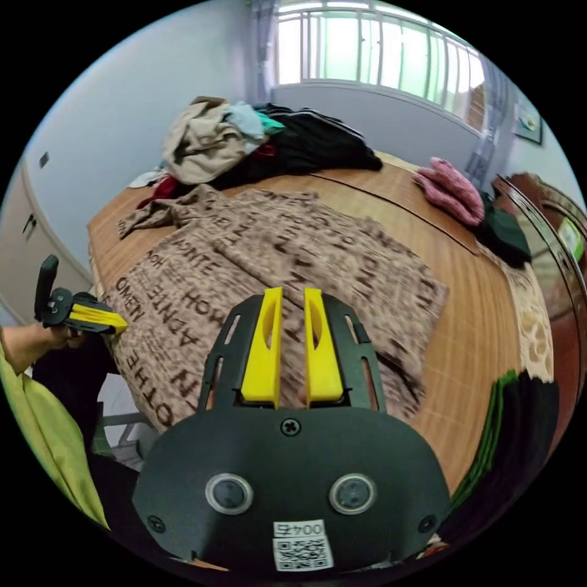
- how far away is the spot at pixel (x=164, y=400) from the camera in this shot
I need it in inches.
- Roughly 7.3 inches.
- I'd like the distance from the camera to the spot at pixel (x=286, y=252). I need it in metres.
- Roughly 0.326 metres.
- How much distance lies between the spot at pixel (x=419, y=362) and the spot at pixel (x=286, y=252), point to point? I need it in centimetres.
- Roughly 30.4 centimetres.
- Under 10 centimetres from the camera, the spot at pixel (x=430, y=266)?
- No.
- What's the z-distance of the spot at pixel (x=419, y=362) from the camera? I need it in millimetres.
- Roughly 208 millimetres.
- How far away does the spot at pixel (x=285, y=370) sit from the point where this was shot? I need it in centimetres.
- Roughly 22.4 centimetres.
